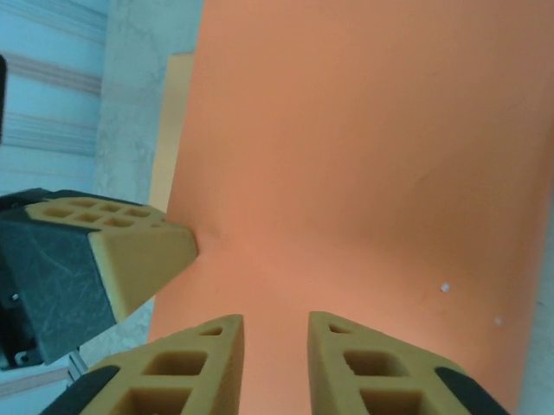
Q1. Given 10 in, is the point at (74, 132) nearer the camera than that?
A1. No

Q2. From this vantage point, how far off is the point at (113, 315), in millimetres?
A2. Approximately 125 mm

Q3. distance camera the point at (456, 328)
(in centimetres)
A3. Approximately 11 cm

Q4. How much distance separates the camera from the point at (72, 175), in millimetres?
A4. Approximately 580 mm

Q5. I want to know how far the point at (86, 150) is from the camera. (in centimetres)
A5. Approximately 59 cm

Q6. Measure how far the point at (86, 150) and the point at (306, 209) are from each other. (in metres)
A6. Approximately 0.58 m

